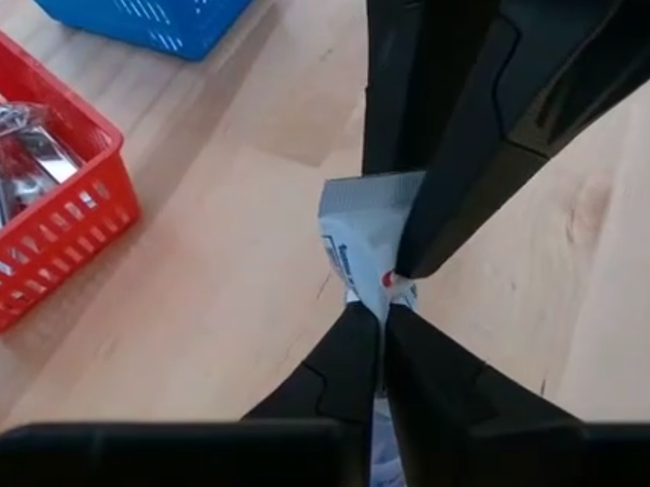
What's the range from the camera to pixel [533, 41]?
roughly 0.077 meters
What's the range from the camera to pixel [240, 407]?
roughly 0.203 meters
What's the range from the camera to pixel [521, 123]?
roughly 0.082 meters
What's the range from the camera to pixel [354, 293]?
roughly 0.102 meters
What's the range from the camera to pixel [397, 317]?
roughly 0.096 meters
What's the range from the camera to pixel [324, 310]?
roughly 0.220 meters
